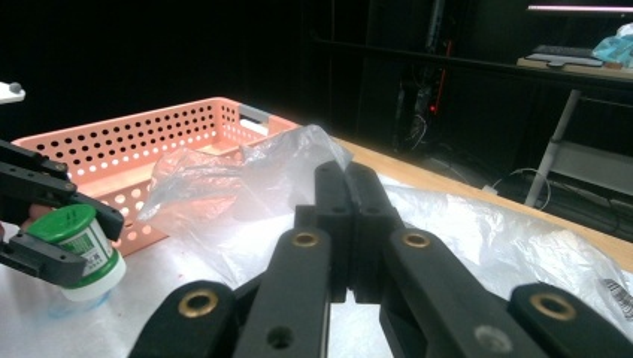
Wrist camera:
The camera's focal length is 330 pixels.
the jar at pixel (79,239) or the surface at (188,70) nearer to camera The jar at pixel (79,239).
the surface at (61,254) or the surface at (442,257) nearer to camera The surface at (442,257).
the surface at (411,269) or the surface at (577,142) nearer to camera The surface at (411,269).
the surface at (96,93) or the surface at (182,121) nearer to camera The surface at (182,121).
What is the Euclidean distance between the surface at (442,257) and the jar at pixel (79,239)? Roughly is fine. 9 inches.
